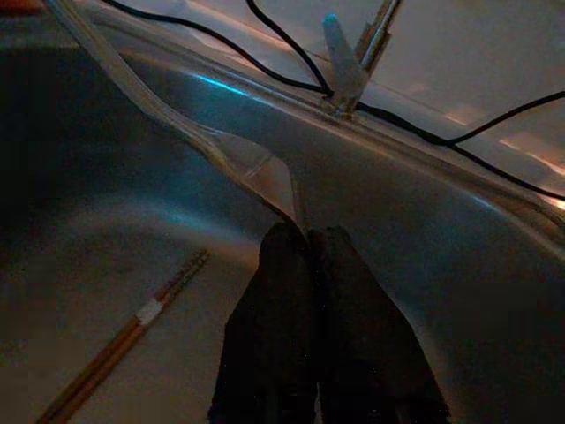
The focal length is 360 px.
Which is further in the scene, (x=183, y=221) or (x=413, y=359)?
(x=183, y=221)

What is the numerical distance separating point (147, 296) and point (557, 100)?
422mm

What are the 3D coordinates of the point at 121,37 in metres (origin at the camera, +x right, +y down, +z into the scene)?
(-0.140, -0.149, 0.307)

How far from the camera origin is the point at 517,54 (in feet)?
1.072

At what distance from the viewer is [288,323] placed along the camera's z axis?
0.062m

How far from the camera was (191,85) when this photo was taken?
0.304 meters

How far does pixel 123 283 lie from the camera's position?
30.3cm

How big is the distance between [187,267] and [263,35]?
0.249 metres

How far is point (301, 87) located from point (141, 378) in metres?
0.306

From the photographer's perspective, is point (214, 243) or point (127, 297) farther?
point (214, 243)

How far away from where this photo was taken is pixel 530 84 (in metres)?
0.338

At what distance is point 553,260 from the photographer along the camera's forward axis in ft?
0.909

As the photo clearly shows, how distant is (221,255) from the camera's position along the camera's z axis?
357 mm

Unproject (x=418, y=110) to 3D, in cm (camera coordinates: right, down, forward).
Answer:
(13.9, -10.0, 36.2)

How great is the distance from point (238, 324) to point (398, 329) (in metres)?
0.029

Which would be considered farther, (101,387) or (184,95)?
(184,95)

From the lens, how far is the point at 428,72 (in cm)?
34.3

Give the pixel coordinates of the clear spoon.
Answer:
(177,119)
